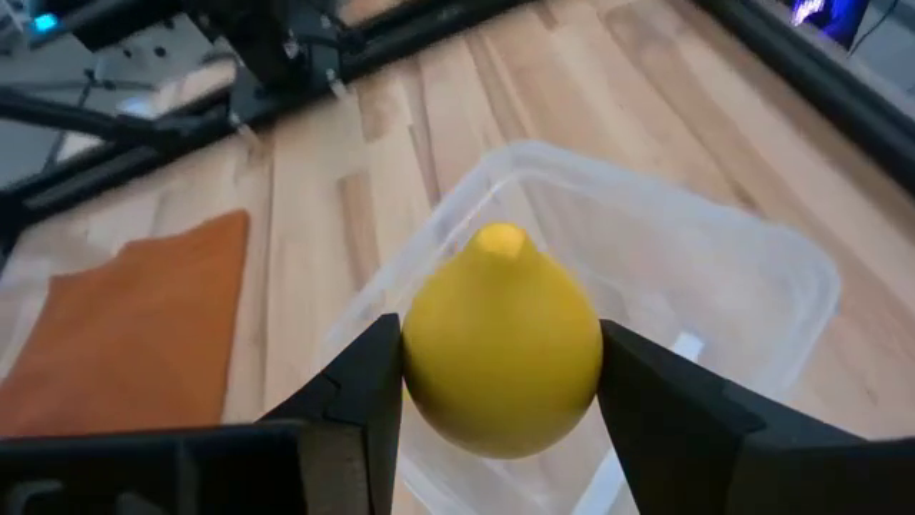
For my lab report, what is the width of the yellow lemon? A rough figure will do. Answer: 4 cm.
